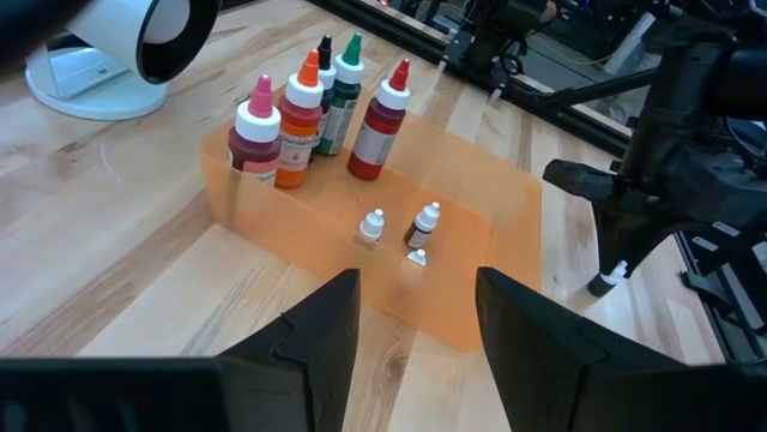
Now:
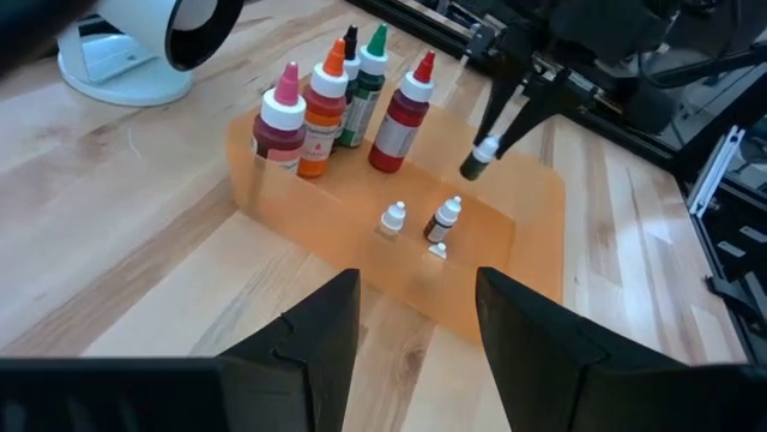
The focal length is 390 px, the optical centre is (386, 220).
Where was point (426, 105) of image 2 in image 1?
[402, 112]
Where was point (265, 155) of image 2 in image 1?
[241, 167]
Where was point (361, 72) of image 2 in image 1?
[337, 81]
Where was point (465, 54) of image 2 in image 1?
[442, 60]
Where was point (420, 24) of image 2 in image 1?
[397, 31]
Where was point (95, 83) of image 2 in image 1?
[65, 98]
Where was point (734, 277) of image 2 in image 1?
[708, 271]
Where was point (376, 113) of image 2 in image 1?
[354, 121]
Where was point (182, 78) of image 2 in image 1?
[156, 91]
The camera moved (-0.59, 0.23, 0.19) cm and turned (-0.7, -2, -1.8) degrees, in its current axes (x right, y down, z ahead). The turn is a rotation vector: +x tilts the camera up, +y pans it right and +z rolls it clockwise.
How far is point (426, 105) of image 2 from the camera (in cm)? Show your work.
Match in image 1: (402, 112)
Lens distortion: small
Corrected for the turn = (402, 112) rotated by (0.7, 2, 1.8) degrees = (419, 107)
Shift in x = 419 − 426 = -7 px, too small to triangulate
Estimated depth ≈ 34.2 cm
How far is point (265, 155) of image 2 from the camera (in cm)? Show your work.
Match in image 1: (241, 167)
Lens distortion: small
Corrected for the turn = (241, 167) rotated by (0.7, 2, 1.8) degrees = (258, 159)
Shift in x = 258 − 265 = -7 px, too small to triangulate
Estimated depth ≈ 25.7 cm
